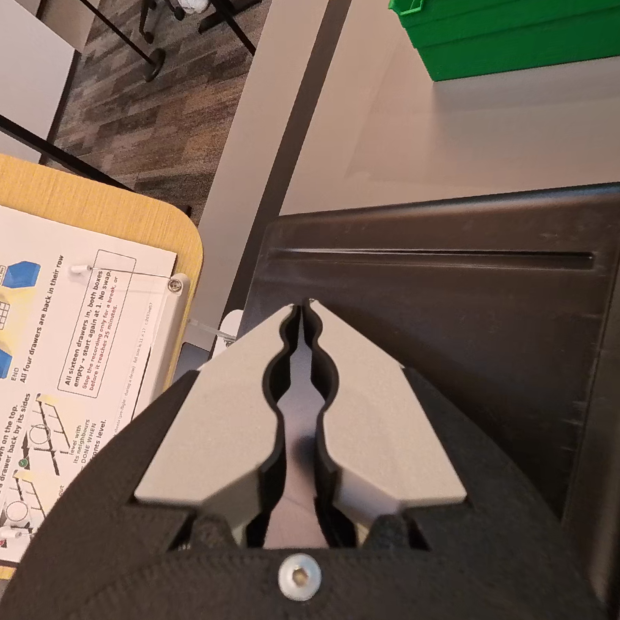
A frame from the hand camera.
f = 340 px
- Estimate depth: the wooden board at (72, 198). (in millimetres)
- I'd estimate 305 millimetres.
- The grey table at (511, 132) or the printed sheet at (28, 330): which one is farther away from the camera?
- The grey table is deeper.
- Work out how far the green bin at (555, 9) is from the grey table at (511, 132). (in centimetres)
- Somewhere around 8.6 centimetres.
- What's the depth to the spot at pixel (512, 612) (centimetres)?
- Approximately 4.3 centimetres.
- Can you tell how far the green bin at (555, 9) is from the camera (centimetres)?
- The depth is 29.9 centimetres.
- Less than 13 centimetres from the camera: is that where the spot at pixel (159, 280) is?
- No.
